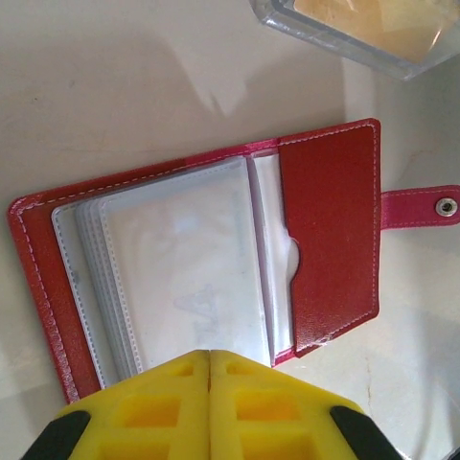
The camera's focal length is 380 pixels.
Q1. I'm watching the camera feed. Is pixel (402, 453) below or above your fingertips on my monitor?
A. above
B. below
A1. B.

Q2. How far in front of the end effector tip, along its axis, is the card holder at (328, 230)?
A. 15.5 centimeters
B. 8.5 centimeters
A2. B.

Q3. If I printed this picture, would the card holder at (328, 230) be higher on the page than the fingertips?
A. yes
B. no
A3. A.

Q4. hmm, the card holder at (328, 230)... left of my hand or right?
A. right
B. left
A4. A.

